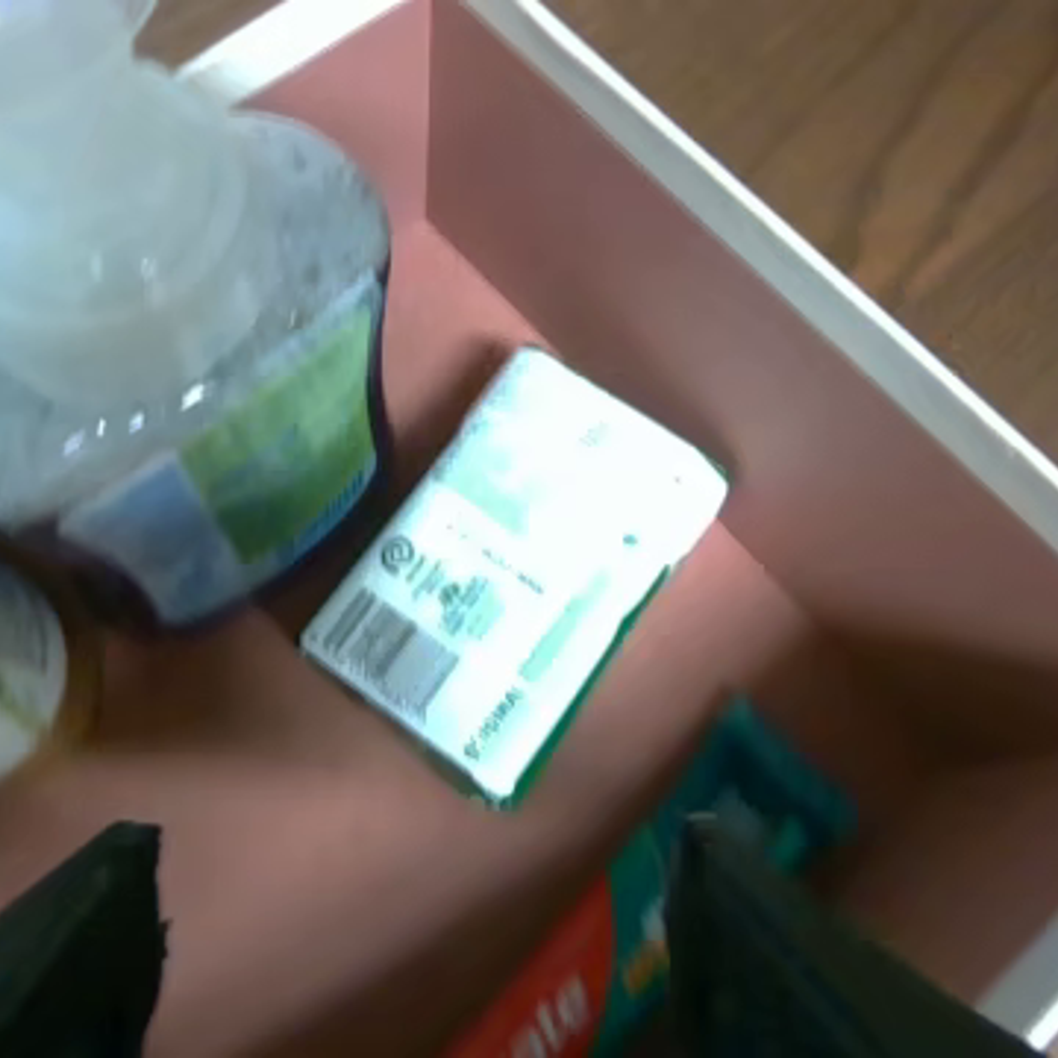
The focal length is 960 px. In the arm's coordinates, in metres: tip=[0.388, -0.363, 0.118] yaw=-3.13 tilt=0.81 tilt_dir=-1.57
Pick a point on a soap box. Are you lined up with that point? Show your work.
Soap box: pixel (468, 627)
Spot straight below the gripper: (385, 874)
Error right in the image: about 0.017 m
Error up in the image: about 0.048 m
Image right, in the arm's axes = (cos(yaw), sin(yaw)) = (cos(-3.13), sin(-3.13)) = (-1.000, -0.012)
Image up, in the arm's axes = (-sin(yaw), cos(yaw)) = (0.012, -1.000)
Move = error right * image right + error up * image up = 0.017 * (-1.000, -0.012) + 0.048 * (0.012, -1.000) = (-0.016, -0.048) m
New position = tip + move = (0.388, -0.363) + (-0.016, -0.048) = (0.372, -0.411) m
Length of the move = sqrt((-0.016)^2 + (-0.048)^2) = 0.051 m
Lined up (within 0.02 m)? 0.051 >= 0.02, so no
